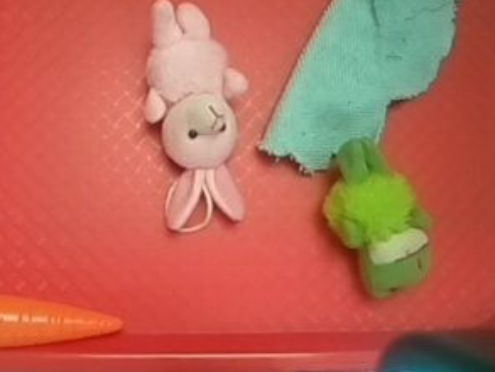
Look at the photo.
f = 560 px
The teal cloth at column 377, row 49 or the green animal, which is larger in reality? teal cloth
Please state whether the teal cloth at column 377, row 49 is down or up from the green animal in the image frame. up
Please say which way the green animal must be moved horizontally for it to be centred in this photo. left
